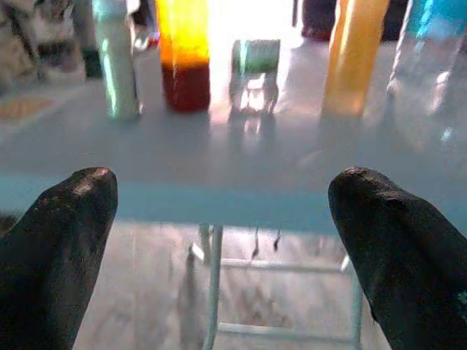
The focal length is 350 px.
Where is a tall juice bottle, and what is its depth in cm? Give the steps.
Position in the image: (182, 36)
Endpoints: (159, 39), (207, 38)
Apparent span = √((207 - 159)² + (39 - 38)²) = 48 px
Physical span ≈ 5.3 cm
Depth = focal length × physical span / apparent span = 350 × 5.3 / 48 = 38.6 cm
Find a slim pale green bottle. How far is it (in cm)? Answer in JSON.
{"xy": [114, 58], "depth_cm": 37.6}
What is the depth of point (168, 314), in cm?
101.5
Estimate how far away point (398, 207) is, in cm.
7.3
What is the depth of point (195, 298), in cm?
106.1
